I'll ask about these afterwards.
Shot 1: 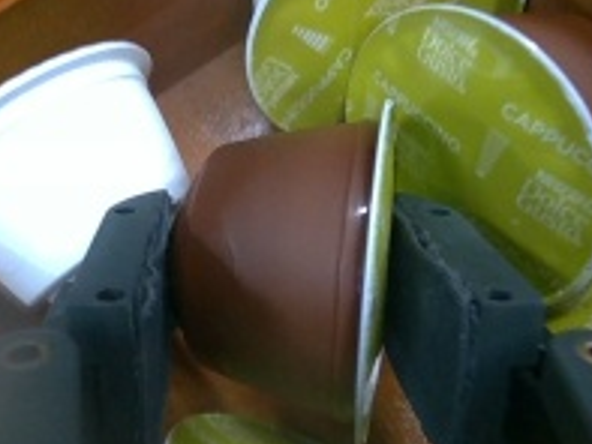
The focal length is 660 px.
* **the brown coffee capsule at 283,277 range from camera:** 78 millimeters
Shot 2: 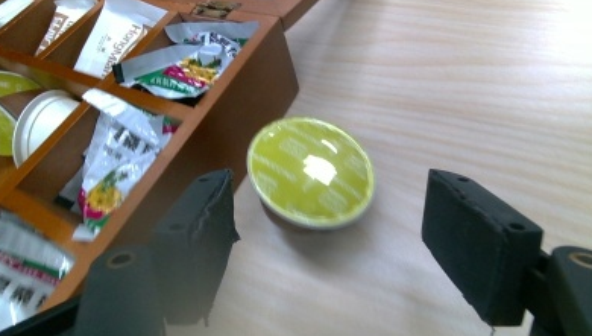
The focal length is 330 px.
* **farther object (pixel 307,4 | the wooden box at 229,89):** Pixel 307,4
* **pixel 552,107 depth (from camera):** 163 millimeters
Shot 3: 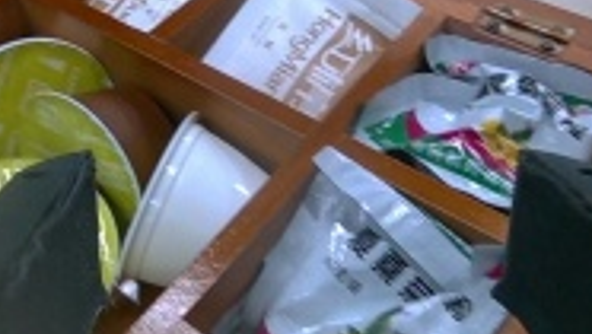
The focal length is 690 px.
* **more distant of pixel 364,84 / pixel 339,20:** Pixel 339,20
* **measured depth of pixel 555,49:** 199 millimeters
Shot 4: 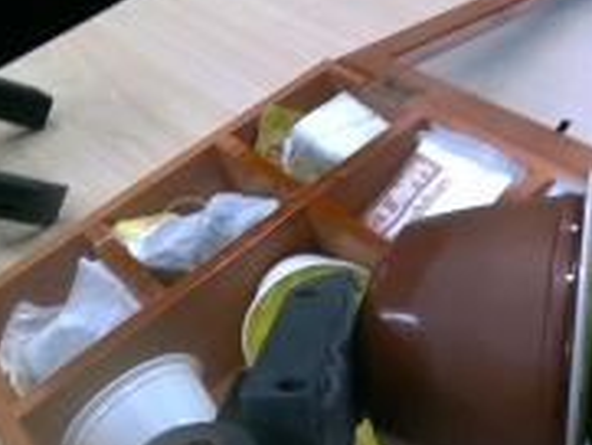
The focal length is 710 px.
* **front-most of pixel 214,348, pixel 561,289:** Pixel 561,289
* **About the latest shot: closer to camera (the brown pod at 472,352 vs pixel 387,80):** The brown pod at 472,352
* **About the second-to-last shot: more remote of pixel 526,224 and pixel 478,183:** Pixel 478,183
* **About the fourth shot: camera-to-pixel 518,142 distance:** 263 millimeters
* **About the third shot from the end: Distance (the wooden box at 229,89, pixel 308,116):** 59 millimeters
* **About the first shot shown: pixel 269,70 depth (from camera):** 120 millimeters
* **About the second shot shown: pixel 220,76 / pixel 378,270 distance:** 110 millimeters
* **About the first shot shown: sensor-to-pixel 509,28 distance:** 96 millimeters
